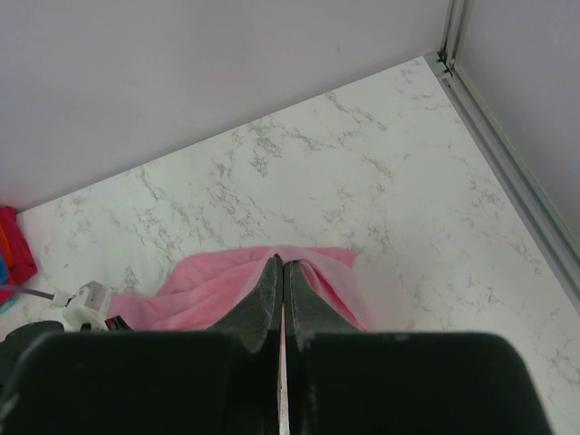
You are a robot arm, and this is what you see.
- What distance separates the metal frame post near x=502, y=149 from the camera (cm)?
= 59.8
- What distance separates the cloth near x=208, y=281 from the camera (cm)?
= 61.1
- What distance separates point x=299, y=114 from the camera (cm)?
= 71.1
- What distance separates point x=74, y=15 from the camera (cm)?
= 47.7
